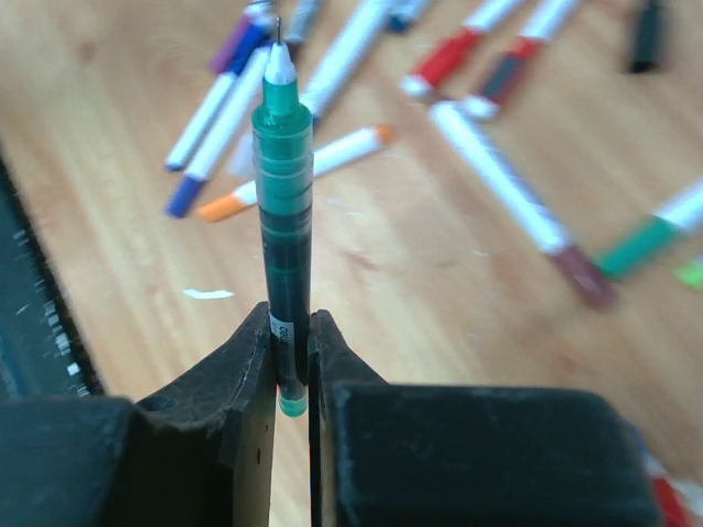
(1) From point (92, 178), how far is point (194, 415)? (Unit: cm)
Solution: About 31.9 cm
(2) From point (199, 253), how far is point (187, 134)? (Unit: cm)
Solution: About 7.5 cm
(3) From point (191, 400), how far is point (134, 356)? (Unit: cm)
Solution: About 26.8 cm
